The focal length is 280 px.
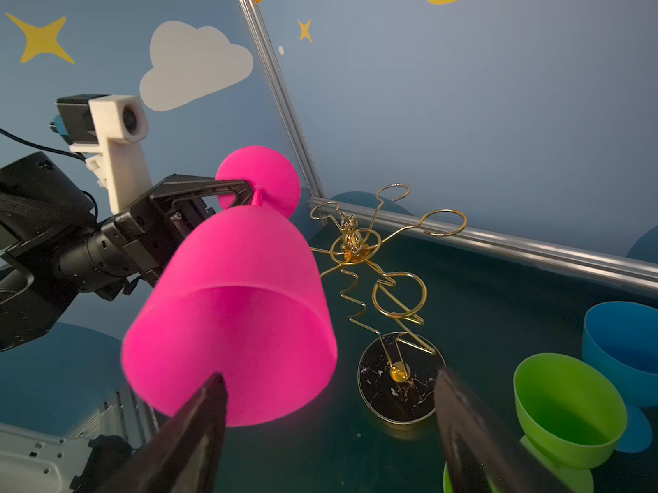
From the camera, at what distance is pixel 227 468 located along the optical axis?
1.678 feet

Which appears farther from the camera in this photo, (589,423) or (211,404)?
(589,423)

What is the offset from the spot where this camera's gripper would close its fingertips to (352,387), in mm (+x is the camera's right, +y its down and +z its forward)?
(46, 201, 442)

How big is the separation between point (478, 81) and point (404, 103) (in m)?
0.15

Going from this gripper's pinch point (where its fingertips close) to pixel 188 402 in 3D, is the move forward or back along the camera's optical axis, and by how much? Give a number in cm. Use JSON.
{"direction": "back", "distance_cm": 1.9}

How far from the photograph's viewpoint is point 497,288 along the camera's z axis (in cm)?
58.8

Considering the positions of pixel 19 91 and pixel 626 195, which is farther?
pixel 19 91

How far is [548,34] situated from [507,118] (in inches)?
4.70

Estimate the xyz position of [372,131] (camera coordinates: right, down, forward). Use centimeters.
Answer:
(11.0, -27.4, 68.1)

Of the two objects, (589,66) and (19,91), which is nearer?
(589,66)

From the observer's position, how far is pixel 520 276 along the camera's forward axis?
0.59 meters

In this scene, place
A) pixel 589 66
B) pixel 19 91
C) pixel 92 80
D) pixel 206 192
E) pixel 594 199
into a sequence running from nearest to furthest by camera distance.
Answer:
pixel 206 192
pixel 589 66
pixel 594 199
pixel 19 91
pixel 92 80

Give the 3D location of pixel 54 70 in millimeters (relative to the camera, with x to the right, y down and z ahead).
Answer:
(-544, -326, 518)

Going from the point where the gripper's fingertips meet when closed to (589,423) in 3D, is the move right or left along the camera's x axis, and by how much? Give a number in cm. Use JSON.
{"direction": "right", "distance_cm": 27.5}

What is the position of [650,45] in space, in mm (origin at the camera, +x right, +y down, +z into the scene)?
(392, -230, 326)

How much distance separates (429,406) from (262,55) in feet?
2.90

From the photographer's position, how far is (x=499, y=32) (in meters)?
0.41

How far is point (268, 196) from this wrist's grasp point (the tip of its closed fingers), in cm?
17.5

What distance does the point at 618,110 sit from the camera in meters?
0.38

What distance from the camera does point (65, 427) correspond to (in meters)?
0.69

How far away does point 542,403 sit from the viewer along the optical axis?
33.3cm

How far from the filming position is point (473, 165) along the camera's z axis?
563mm

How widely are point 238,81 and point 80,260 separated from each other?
26.59 inches

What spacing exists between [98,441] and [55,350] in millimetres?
331

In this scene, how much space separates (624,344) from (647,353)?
0.060 ft

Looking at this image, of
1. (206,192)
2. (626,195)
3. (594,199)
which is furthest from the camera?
(594,199)

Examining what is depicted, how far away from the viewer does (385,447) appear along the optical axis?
454 mm
